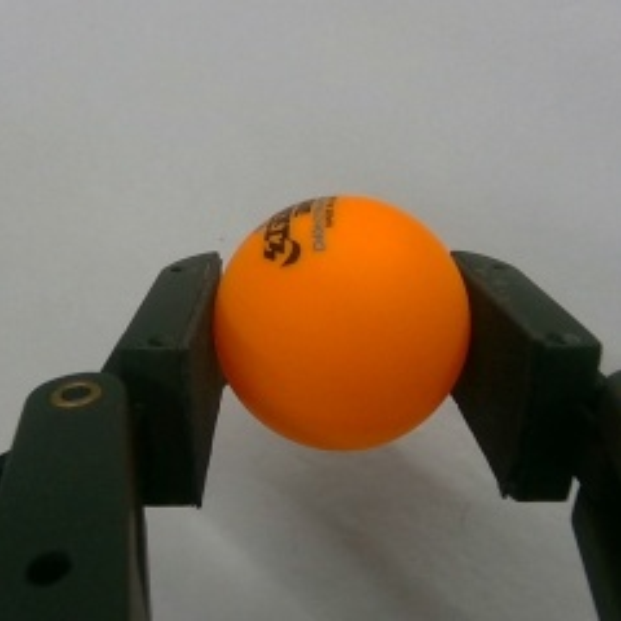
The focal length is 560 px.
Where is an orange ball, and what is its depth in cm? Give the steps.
Pixel: (342, 311)
Edges: (216, 323), (467, 323)
Apparent size = 467 - 216 = 251 px
Actual size ≈ 4.0 cm
Distance = focal length × actual size / apparent size = 560 × 4.0 / 251 = 8.9 cm
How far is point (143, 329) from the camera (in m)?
0.08
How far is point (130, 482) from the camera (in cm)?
6.1
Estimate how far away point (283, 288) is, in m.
0.08
